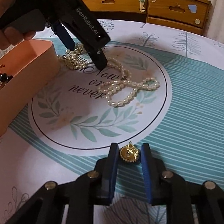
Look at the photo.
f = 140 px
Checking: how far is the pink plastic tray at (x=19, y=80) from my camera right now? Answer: Around 13.9 cm
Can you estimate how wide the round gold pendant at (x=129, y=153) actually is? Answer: Around 1.9 cm
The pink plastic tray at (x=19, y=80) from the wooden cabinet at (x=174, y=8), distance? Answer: Around 80.1 cm
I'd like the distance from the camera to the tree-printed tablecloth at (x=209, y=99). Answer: Around 16.9 cm
